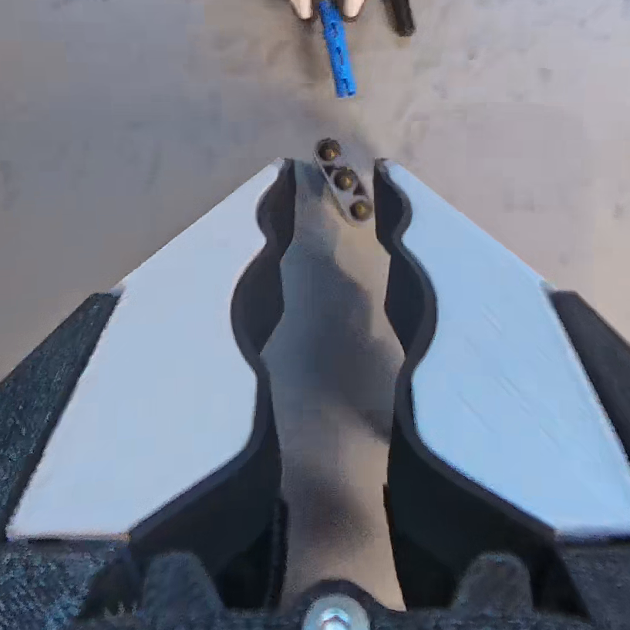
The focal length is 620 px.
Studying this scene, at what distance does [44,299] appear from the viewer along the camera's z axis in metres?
0.158

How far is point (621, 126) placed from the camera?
0.150m

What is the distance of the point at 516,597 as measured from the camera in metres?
0.061

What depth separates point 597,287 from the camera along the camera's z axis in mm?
151

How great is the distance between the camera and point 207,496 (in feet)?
0.231

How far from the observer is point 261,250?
0.103 meters

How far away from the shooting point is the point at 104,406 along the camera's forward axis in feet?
0.261

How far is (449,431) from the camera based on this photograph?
0.075 metres

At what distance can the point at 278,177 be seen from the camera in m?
0.123
